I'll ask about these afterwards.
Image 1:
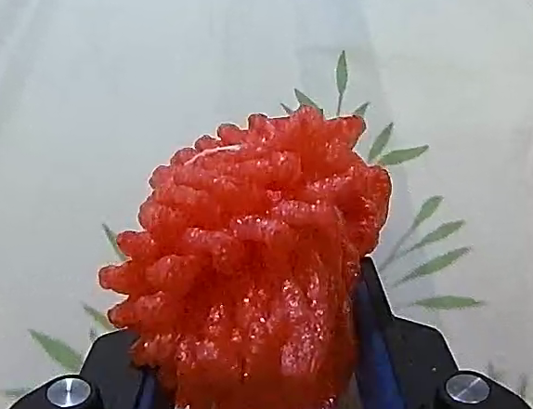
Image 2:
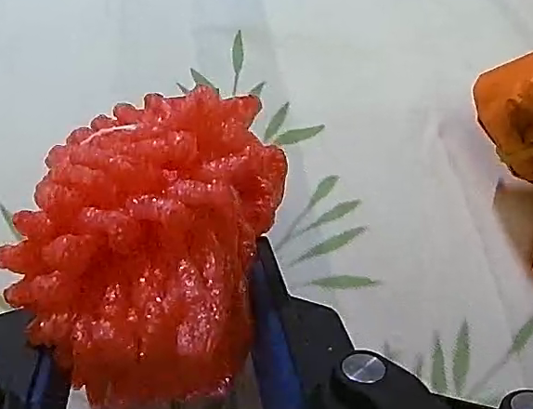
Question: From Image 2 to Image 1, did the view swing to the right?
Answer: No

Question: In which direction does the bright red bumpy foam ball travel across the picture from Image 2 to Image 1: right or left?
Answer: Right

